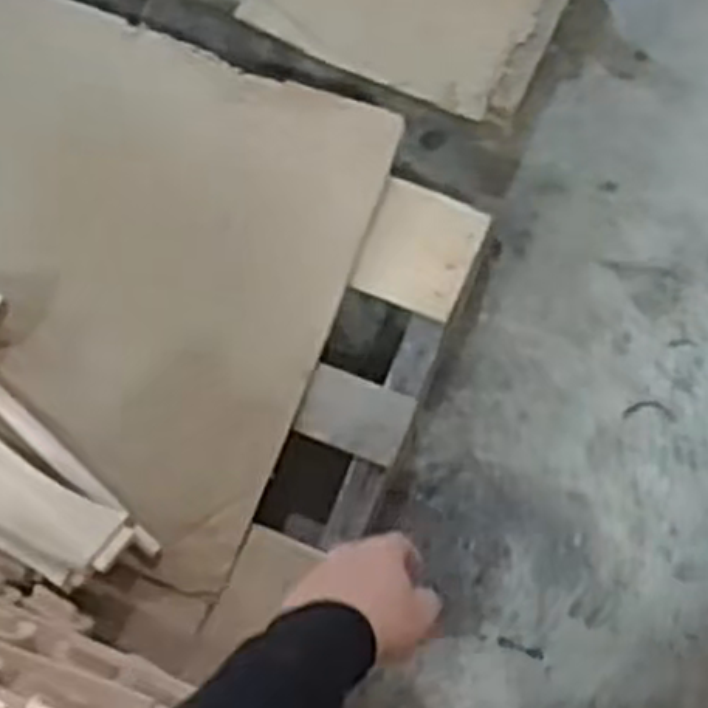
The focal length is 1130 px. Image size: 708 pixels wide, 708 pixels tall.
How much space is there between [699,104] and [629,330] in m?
0.319

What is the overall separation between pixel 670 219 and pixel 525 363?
267 millimetres

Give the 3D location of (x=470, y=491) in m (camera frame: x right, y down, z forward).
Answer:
(0.145, 0.172, 1.387)

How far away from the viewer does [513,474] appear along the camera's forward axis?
138.1cm

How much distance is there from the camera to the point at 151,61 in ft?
4.670

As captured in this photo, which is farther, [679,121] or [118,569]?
[679,121]

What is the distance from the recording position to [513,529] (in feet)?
4.502

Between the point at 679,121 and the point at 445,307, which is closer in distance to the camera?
the point at 445,307

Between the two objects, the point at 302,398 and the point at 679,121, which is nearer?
the point at 302,398

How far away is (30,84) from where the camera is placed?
56.82 inches

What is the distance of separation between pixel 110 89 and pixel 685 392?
2.619ft

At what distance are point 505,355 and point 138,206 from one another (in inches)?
19.08

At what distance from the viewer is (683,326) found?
1403 mm

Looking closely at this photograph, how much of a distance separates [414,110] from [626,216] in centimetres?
30.5

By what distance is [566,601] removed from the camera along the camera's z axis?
1337mm

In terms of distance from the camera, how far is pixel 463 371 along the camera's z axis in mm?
1404

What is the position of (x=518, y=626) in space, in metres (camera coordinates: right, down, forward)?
(0.200, 0.331, 1.345)

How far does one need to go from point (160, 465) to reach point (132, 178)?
0.358 metres

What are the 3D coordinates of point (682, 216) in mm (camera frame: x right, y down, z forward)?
(419, -174, 1437)

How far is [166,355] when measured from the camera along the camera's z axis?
1.365m

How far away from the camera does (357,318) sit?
4.818 ft
